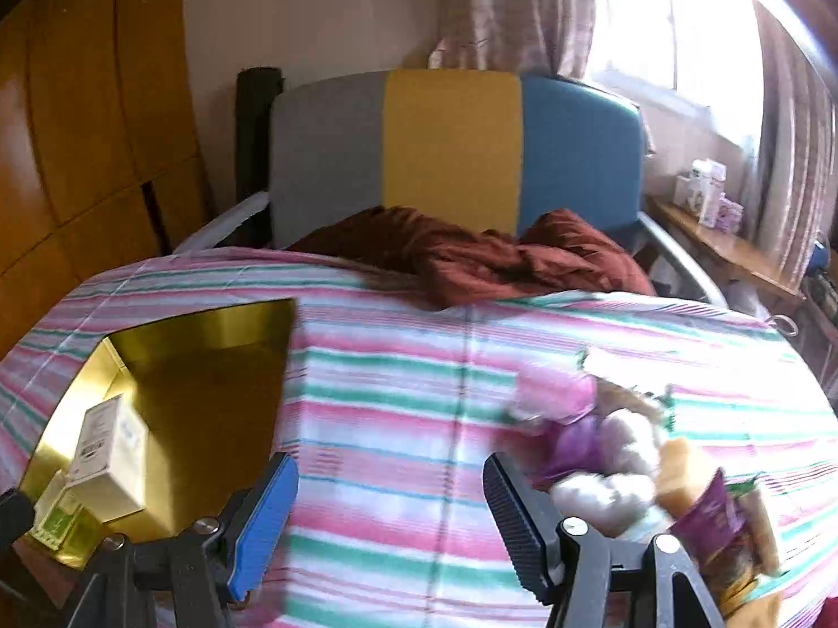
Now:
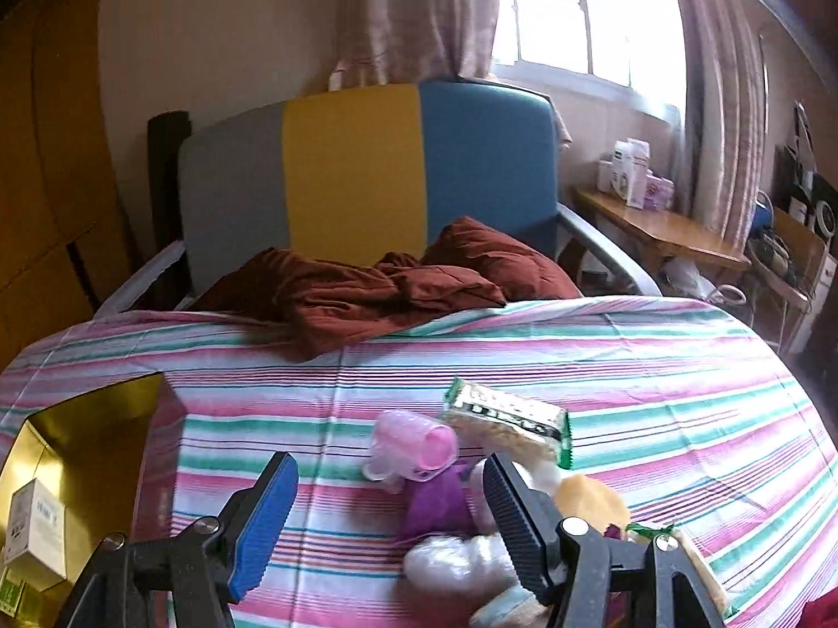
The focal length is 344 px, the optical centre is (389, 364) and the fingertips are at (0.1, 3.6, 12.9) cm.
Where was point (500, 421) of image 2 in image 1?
[621, 385]
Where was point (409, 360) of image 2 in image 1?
[532, 324]
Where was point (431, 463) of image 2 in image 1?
[575, 408]
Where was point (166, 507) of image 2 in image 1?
[290, 434]
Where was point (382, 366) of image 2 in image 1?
[510, 326]
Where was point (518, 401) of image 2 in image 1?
[633, 371]
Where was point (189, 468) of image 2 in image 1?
[317, 397]
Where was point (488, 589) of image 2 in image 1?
[623, 520]
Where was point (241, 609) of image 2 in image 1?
[383, 542]
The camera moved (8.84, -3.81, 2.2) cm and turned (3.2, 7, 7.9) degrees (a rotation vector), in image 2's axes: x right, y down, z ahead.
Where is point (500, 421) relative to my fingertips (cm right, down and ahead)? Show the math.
Same point in image 1: (621, 385)
Lens distortion: too large to triangulate
Depth by eye ≈ 24.8 cm
Right of the camera ≈ 8.4 cm
Down from the camera ≈ 4.3 cm
From the fingertips = (right, down, depth) − fingertips = (8.4, 4.3, 24.8) − (0.1, 3.6, 12.9) = (8.3, 0.7, 11.9) cm
Would closing now pinch that exact spot? no
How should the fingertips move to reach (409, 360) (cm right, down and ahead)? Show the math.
Same point in image 1: (532, 324)
Lens distortion: too large to triangulate
Depth by eye ≈ 36.3 cm
Right of the camera = (x − centre x) × depth ÷ focal length = (409 − 389) × 36.3 ÷ 344 = 2.1 cm
Down from the camera = (y − centre y) × depth ÷ focal length = (360 − 364) × 36.3 ÷ 344 = -0.4 cm
From the fingertips = (right, down, depth) − fingertips = (2.1, -0.4, 36.3) − (0.1, 3.6, 12.9) = (2.0, -4.0, 23.4) cm
Would closing now pinch that exact spot? no
